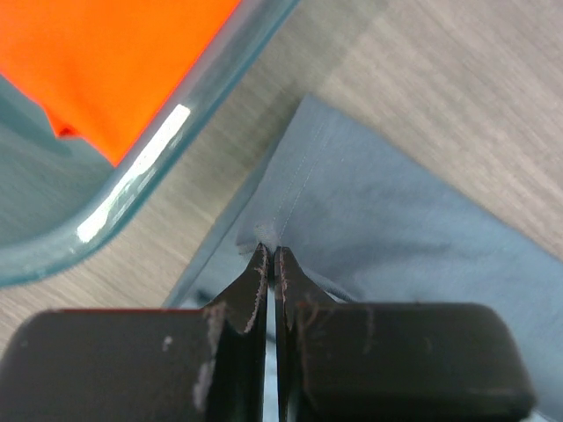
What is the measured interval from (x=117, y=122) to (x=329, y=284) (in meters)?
0.15

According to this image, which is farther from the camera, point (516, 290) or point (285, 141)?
point (516, 290)

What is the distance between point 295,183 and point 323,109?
0.144 feet

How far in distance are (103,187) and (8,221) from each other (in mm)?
132

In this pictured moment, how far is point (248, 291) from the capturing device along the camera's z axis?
0.10m

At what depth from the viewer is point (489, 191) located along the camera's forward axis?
0.665 ft

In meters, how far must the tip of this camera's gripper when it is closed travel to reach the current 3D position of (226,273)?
0.07

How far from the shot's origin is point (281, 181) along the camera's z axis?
20.0 centimetres

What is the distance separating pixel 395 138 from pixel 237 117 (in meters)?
0.09

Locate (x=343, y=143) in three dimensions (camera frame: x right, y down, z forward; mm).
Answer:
(35, -39, 196)

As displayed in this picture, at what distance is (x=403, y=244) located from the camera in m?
0.21

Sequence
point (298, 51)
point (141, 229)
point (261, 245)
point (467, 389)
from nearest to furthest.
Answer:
point (467, 389) < point (261, 245) < point (298, 51) < point (141, 229)

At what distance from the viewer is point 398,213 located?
0.670ft

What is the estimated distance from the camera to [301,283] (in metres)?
0.10

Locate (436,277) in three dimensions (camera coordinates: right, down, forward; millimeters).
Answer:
(96, 40, 214)

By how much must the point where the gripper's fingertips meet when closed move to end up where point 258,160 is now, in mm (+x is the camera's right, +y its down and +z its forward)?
(-11, -48, 49)

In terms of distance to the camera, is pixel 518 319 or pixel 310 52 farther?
pixel 518 319

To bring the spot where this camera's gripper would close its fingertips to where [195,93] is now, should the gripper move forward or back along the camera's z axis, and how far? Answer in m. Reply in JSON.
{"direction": "back", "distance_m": 0.037}

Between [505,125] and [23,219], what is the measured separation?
28.7 cm

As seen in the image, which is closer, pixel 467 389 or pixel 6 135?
pixel 467 389

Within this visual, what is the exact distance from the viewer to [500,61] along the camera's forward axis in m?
0.19

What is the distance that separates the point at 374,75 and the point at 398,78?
14mm

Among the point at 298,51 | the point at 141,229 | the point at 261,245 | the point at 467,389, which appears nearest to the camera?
the point at 467,389

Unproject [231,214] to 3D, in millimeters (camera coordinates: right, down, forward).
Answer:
(-30, 1, 205)

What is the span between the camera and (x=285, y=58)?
0.19m

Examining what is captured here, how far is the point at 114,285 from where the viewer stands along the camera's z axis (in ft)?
0.70

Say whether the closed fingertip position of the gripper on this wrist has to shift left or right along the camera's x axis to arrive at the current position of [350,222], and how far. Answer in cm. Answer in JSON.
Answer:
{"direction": "right", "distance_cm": 4.4}
